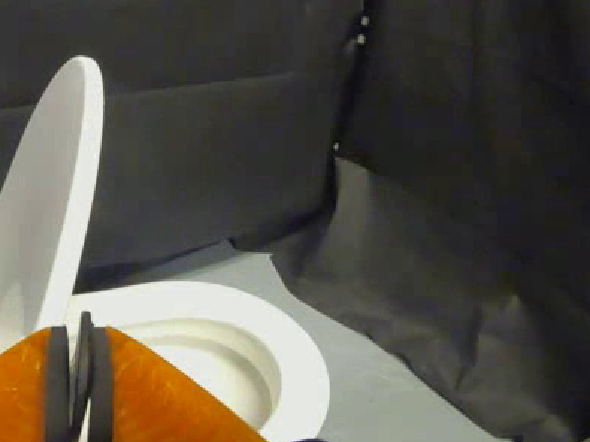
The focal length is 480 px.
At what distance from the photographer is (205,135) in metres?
0.99

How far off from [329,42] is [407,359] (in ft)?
3.06

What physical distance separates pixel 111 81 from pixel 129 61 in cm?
5.4

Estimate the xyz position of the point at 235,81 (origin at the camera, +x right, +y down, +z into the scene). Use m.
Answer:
(-0.114, -0.321, 0.935)

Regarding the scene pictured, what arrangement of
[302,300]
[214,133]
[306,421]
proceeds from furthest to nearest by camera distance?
[302,300], [214,133], [306,421]

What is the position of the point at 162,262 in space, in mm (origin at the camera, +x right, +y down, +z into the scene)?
(-396, 146, 1431)

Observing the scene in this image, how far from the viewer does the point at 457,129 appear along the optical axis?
3.258 feet

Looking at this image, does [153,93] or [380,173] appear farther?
[380,173]

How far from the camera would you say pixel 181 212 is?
43.91 inches

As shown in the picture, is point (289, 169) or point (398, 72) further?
point (289, 169)

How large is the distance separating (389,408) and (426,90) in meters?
0.84

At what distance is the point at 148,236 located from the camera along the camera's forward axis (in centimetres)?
112.5

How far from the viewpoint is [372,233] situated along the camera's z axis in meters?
1.32

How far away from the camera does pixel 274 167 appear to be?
1.17 m

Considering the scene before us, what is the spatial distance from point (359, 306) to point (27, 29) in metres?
1.20

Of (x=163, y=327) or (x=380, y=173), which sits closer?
(x=163, y=327)

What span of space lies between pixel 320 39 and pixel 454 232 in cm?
59.7

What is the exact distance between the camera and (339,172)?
129.9 cm

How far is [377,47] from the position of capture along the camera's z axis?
102.4 cm

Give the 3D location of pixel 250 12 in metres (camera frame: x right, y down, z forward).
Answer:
(-0.063, -0.451, 0.849)

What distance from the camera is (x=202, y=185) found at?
3.553 feet

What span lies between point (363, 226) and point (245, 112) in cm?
52.7

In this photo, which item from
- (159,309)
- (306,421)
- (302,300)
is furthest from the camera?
(302,300)
